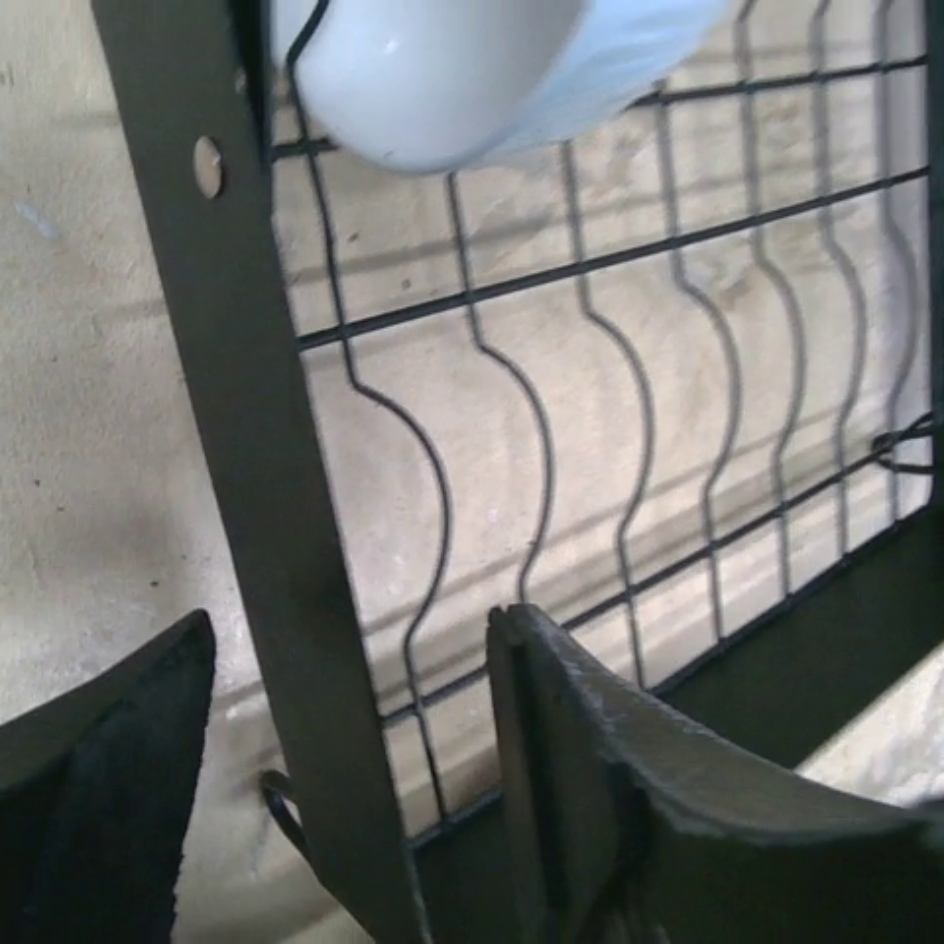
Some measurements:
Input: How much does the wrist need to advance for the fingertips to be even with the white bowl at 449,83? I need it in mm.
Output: 48
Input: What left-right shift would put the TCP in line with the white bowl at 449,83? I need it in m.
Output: right 0.013
